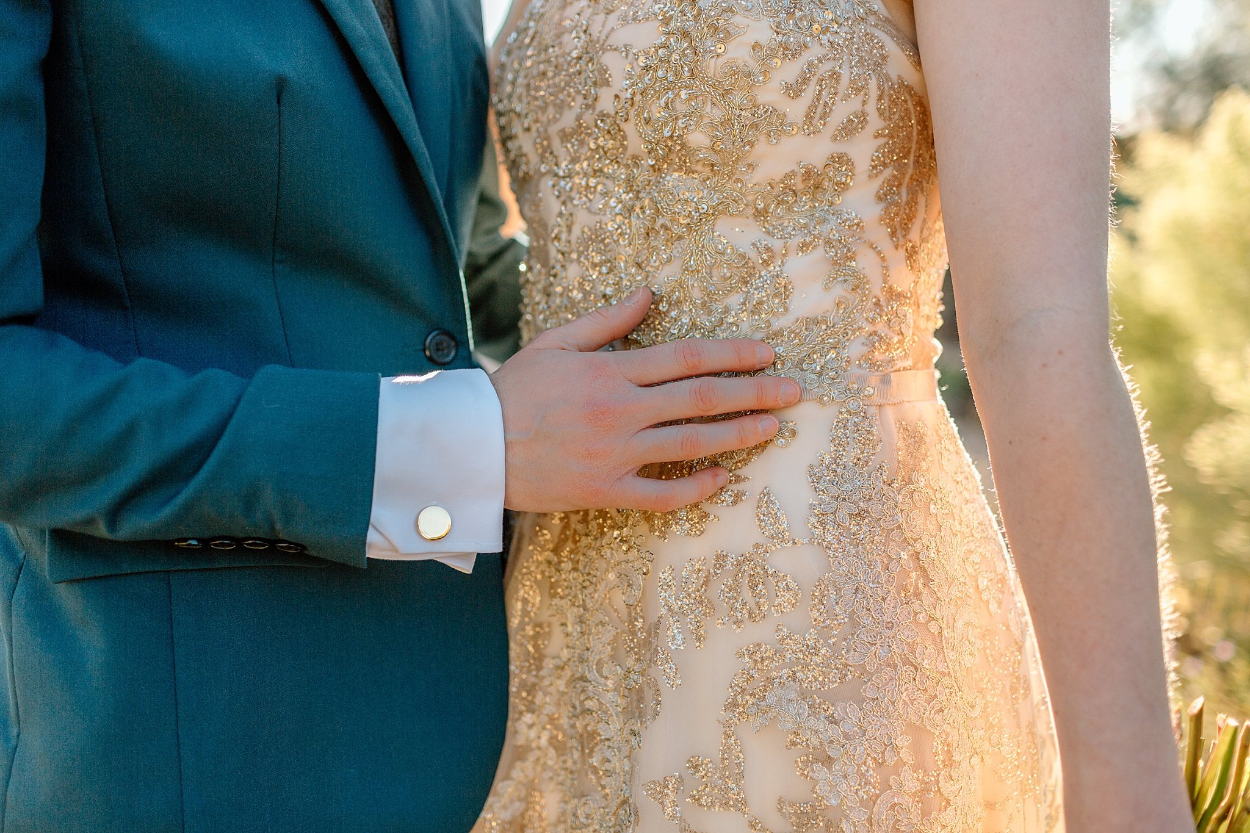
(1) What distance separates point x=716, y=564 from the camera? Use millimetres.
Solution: 879 mm
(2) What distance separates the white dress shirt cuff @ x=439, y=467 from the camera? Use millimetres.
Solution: 837 mm
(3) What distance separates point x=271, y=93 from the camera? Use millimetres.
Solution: 845 mm
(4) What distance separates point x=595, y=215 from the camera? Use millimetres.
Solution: 943 mm
